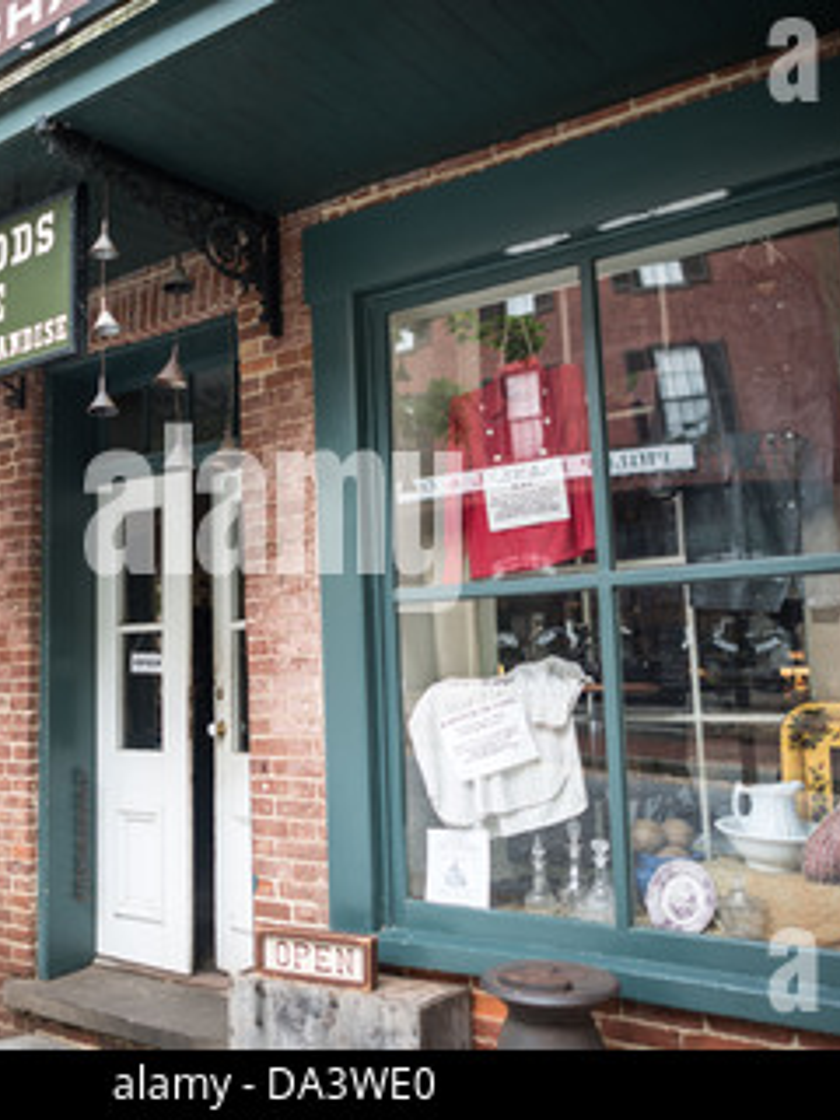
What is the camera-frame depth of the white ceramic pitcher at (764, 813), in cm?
302.3
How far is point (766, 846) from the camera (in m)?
3.003
